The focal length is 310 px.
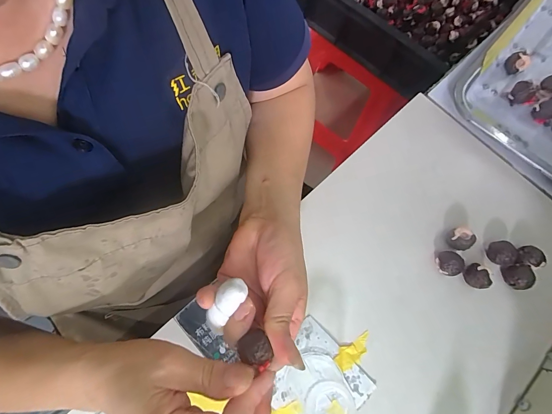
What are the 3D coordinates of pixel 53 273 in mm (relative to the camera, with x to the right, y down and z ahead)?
(-148, 44, 194)

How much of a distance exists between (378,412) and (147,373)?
237 millimetres

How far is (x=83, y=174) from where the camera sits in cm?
19.4

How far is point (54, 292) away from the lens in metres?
0.21

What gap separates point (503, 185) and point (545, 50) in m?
0.19

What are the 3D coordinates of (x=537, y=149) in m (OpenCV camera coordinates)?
(0.303, -0.068, 0.398)

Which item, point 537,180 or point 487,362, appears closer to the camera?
point 487,362

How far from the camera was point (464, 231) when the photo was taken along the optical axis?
347mm

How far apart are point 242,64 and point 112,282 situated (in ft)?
0.65

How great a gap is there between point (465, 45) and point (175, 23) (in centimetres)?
75.4

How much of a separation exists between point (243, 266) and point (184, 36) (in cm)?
16.6

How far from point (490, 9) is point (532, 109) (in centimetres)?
45.0

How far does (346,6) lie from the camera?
0.72m

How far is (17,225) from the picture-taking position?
18.0 cm

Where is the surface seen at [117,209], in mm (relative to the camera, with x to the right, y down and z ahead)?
(-120, 2, 222)

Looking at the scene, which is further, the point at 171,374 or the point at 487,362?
the point at 487,362

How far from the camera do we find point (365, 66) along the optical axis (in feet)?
2.54

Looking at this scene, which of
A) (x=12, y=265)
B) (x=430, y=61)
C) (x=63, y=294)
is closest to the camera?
(x=12, y=265)

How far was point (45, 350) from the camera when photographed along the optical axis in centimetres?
21.7

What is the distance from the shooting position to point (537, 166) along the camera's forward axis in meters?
0.38

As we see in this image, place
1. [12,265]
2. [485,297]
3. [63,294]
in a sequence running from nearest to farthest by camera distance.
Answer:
[12,265], [63,294], [485,297]

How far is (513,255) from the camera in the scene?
353 mm
